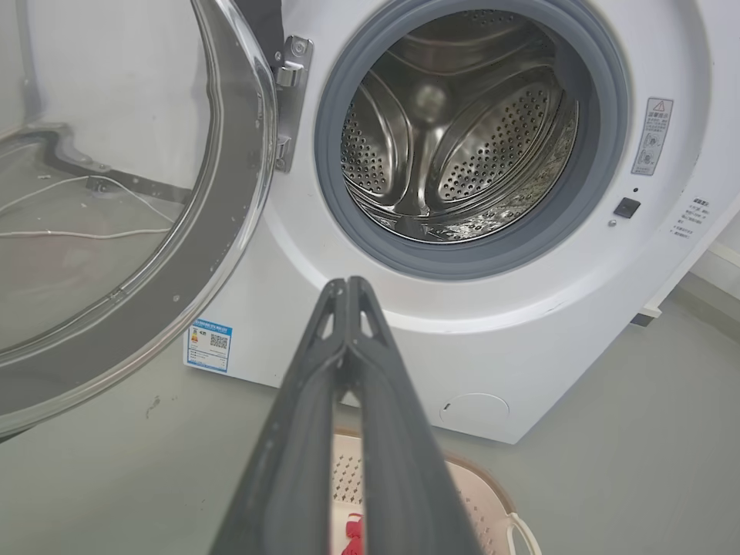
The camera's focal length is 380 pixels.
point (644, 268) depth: 480 millimetres.
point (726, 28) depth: 336 millimetres.
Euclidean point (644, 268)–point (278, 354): 523 millimetres.
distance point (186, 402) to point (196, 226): 429 millimetres.
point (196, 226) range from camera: 302 millimetres.
